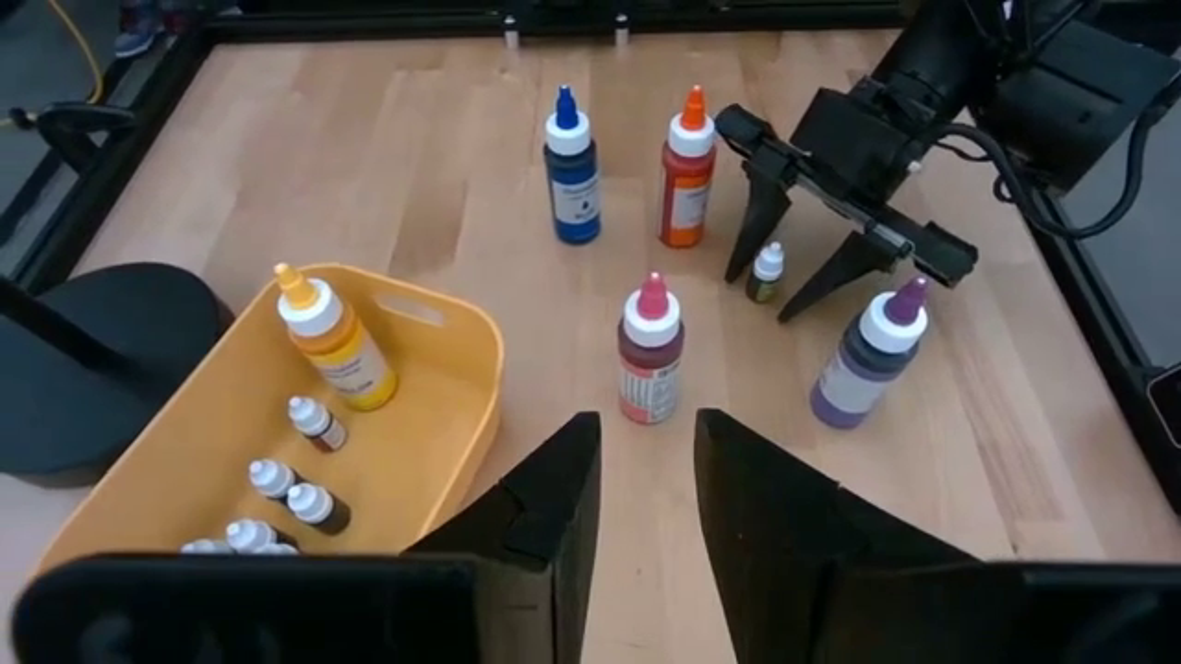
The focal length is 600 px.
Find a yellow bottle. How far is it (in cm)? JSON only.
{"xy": [329, 334], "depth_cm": 30.5}
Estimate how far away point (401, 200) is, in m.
0.471
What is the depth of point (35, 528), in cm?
33.6
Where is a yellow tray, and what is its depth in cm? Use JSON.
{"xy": [174, 491], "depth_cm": 29.6}
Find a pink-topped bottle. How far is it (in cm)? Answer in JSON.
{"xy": [650, 323], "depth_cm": 28.5}
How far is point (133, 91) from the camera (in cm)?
52.6
